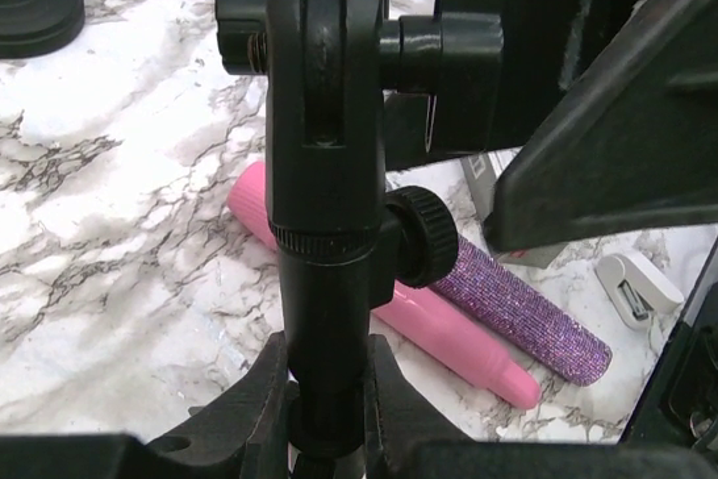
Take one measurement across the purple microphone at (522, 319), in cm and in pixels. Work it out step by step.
Actual size ≈ 3.8 cm
Opposite edges: (508, 340), (539, 294)
Size in pixels = √((539 − 508)² + (340 − 294)²) = 55 px
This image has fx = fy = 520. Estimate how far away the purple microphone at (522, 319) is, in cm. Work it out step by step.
Distance = focal length × actual size ÷ size in pixels = 520 × 3.8 ÷ 55 = 35.9 cm
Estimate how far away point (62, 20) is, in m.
0.343
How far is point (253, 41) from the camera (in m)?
0.077
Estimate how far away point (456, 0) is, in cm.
7.0
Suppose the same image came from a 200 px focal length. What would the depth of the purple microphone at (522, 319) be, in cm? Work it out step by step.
Distance = focal length × actual size ÷ size in pixels = 200 × 3.8 ÷ 55 = 13.8 cm
